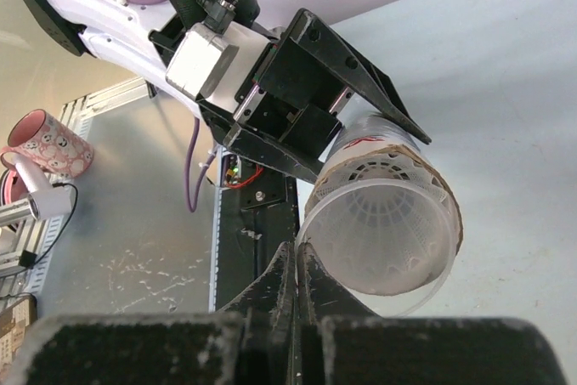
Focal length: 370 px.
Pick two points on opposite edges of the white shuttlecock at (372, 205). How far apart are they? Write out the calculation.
True size ≈ 6.6 cm
Edges: (317, 179), (459, 247)
Apparent size = √((459 − 317)² + (247 − 179)²) = 157 px
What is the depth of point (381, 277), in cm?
17.4
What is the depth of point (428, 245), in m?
0.164
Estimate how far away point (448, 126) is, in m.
0.493
